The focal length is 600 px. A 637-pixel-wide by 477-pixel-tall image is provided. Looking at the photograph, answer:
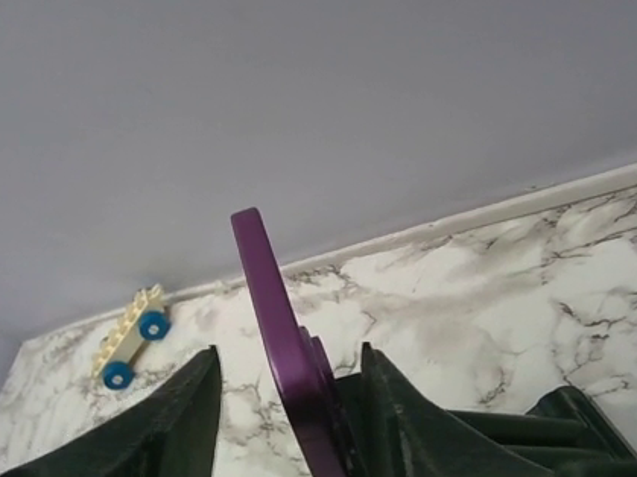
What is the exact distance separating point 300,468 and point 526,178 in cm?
20.7

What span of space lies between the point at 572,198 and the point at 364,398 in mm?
215

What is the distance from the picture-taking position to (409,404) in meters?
0.10

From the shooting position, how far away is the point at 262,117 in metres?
0.33

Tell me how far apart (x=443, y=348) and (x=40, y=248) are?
45.0cm

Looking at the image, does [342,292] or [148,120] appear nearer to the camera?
[148,120]

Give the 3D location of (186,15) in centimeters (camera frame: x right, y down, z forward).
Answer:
(-6.1, -10.2, 28.1)

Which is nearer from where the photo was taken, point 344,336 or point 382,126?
point 382,126

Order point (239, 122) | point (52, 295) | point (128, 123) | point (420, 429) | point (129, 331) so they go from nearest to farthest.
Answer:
point (420, 429) < point (239, 122) < point (128, 123) < point (129, 331) < point (52, 295)

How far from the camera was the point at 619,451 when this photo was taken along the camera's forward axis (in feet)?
0.70

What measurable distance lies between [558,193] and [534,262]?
0.127ft

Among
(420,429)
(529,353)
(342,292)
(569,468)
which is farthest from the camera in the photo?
(342,292)

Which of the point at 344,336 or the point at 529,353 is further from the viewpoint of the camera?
the point at 344,336

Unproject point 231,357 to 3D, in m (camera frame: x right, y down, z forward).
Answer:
(-0.067, 0.093, 0.459)

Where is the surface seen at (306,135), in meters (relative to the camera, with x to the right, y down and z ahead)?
(-0.007, -0.056, 0.336)

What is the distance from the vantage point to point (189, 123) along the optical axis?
35.3cm

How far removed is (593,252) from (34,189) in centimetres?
41.0

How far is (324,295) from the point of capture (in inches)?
16.14

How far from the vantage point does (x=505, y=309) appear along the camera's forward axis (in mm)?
293

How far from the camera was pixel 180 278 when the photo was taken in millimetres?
570

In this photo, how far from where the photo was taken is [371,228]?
39.9cm

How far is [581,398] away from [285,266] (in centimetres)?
27.3

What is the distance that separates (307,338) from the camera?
121mm
